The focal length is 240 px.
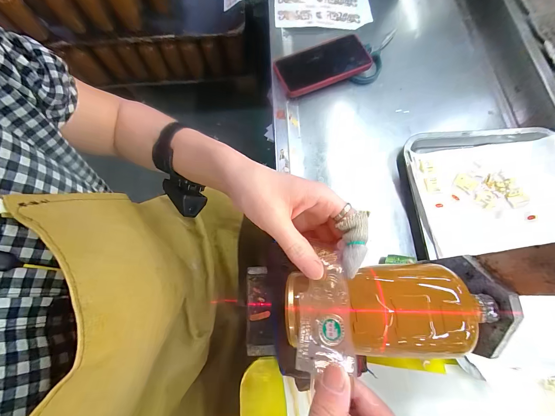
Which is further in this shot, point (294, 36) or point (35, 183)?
point (294, 36)

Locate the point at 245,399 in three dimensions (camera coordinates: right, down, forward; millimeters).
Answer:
(-38, 230, 293)

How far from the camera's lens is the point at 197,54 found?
1.103m

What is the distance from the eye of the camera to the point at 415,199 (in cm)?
37.6

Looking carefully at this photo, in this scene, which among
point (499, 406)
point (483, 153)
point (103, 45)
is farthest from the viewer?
point (103, 45)

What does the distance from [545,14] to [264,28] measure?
2.757ft

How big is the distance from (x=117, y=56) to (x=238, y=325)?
50.99 inches

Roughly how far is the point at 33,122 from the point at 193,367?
13.69 inches

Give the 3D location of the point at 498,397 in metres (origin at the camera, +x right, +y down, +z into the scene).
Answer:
(0.274, 0.235, 0.303)

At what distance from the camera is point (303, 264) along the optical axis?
0.663ft

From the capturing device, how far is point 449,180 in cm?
39.1

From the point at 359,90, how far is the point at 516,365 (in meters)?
0.468

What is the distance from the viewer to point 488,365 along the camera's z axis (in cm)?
30.8

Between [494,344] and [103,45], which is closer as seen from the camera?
[494,344]

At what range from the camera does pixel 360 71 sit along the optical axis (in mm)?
446

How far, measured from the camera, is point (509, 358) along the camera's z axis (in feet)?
1.018

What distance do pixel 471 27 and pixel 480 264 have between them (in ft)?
2.091

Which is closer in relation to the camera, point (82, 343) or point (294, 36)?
point (82, 343)

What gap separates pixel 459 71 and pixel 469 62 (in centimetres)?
3.8

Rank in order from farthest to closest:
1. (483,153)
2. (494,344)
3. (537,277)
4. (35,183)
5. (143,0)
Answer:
1. (143,0)
2. (483,153)
3. (494,344)
4. (537,277)
5. (35,183)

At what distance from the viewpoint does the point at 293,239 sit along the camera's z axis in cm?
19.8

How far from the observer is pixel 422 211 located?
1.206 ft

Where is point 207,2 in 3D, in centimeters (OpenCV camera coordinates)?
(-32.5, -95.4, 113.4)
